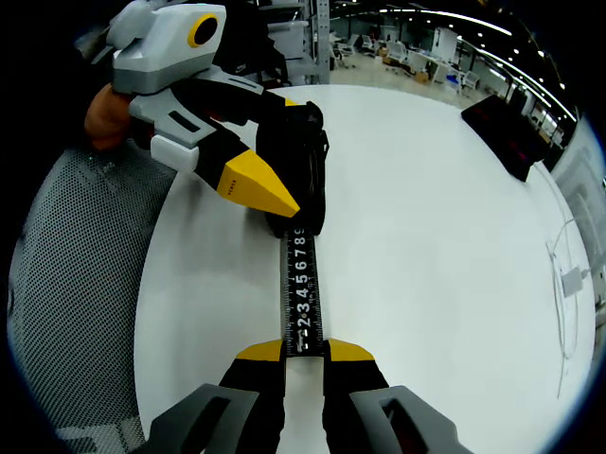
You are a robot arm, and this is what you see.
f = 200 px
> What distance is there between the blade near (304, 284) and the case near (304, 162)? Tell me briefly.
They're about 83 millimetres apart.
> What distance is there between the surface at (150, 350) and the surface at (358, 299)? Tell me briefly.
They're about 186 millimetres apart.
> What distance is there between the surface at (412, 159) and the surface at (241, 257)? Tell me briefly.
They're about 214 millimetres apart.
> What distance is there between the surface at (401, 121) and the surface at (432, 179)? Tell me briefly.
They're about 127 millimetres apart.
